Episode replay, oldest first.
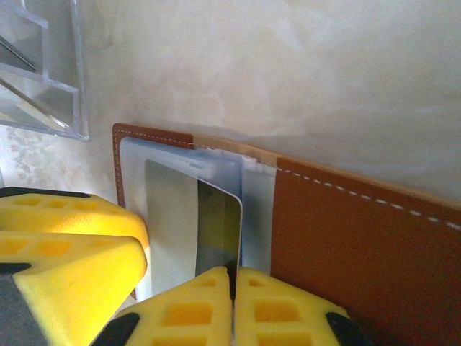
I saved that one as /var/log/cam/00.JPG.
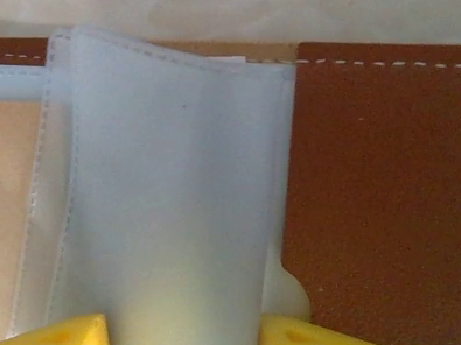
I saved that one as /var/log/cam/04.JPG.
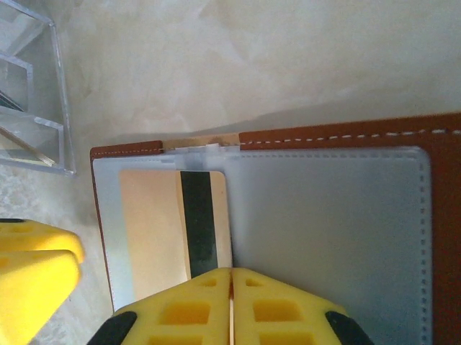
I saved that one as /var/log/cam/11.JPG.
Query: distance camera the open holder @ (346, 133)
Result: The camera is 2.5 inches from the open holder @ (346, 133).
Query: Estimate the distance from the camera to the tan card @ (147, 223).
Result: That's 4.5 inches.
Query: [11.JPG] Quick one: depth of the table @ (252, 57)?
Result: I'd estimate 3.3 inches.
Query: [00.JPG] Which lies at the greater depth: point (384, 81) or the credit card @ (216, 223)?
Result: The credit card @ (216, 223).
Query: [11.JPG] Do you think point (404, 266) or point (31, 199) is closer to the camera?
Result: The closer one is point (404, 266).
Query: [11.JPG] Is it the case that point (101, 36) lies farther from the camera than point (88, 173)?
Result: Nope
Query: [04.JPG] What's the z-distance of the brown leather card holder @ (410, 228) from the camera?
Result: It's roughly 3.4 inches from the lens.
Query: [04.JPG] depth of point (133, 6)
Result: I'd say 3.4 inches.
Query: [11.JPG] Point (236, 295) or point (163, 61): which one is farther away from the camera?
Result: Probably point (163, 61).
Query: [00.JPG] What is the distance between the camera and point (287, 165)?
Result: 3.0 inches.
